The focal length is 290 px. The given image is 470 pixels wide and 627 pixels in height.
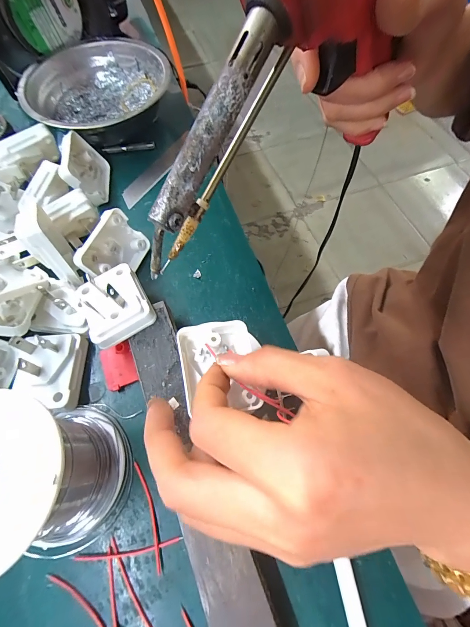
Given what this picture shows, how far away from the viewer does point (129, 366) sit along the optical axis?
187 millimetres

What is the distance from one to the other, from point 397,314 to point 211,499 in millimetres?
297

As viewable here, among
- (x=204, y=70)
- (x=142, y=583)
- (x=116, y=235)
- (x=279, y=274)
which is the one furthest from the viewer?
(x=204, y=70)

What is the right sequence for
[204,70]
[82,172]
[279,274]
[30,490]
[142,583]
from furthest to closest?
[204,70], [279,274], [82,172], [142,583], [30,490]

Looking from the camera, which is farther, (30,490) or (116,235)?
(116,235)

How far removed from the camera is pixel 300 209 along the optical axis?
1.182 meters

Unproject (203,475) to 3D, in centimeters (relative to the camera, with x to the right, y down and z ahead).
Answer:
(-1.2, 6.0, 10.7)

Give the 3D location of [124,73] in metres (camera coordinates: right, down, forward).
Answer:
(-0.114, -0.247, 0.298)

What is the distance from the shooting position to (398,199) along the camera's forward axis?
1227 millimetres

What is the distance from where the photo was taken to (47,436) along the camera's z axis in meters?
0.114

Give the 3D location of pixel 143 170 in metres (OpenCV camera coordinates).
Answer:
(-0.084, -0.130, 0.263)

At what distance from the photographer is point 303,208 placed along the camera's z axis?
1.185m

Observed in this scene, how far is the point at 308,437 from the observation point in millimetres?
92

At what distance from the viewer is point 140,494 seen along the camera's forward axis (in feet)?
0.524

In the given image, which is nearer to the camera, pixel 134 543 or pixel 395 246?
pixel 134 543

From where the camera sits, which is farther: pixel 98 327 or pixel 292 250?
pixel 292 250

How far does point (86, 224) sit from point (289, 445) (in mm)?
208

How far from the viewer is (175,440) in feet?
0.409

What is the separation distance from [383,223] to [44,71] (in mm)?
1214

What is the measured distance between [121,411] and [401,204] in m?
1.405

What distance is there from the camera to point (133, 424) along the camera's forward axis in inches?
6.88

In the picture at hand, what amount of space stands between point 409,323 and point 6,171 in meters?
0.392

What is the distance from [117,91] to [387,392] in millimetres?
374
